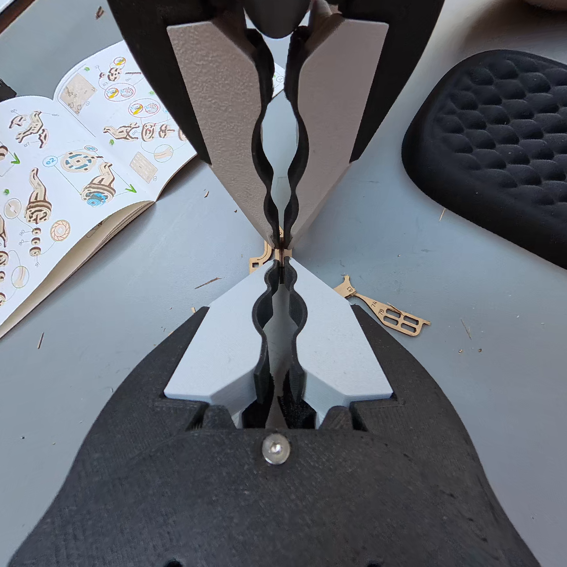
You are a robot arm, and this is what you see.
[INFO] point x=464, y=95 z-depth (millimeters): 162
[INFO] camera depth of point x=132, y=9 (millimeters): 64
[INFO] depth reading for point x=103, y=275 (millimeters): 167
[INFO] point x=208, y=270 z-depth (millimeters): 164
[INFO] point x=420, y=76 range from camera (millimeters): 189
